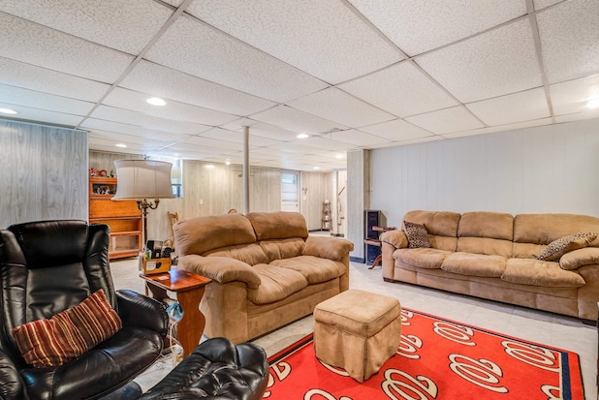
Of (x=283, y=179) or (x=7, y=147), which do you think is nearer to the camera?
(x=7, y=147)

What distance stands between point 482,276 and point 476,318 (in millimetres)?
607

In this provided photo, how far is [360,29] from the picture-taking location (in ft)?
5.30

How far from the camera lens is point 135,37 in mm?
1683

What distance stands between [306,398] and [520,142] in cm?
436

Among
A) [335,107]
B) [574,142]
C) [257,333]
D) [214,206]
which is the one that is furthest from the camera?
[214,206]

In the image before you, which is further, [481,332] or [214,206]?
[214,206]

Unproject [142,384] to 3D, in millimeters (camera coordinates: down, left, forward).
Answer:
(1245, 1058, 1940)

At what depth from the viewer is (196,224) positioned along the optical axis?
2.92 meters

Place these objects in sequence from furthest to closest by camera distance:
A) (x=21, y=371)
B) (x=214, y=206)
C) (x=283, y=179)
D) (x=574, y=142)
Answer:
(x=283, y=179) > (x=214, y=206) > (x=574, y=142) > (x=21, y=371)

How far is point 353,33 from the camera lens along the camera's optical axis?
5.41ft

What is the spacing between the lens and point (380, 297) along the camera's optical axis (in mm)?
2278

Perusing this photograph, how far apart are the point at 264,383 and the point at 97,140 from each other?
5.05 m

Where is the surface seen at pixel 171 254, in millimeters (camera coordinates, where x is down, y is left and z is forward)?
(466, 1103, 2460)

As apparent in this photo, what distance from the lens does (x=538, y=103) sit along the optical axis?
9.54 ft

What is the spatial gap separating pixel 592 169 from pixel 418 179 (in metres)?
2.15

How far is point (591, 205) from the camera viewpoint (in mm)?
3593

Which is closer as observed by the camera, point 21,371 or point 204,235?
point 21,371

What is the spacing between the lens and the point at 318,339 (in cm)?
213

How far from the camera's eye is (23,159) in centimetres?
348

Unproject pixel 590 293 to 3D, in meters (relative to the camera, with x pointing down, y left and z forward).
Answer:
(0.92, -2.84, 2.81)

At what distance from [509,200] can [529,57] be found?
2.87m

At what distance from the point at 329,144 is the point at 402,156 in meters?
1.38
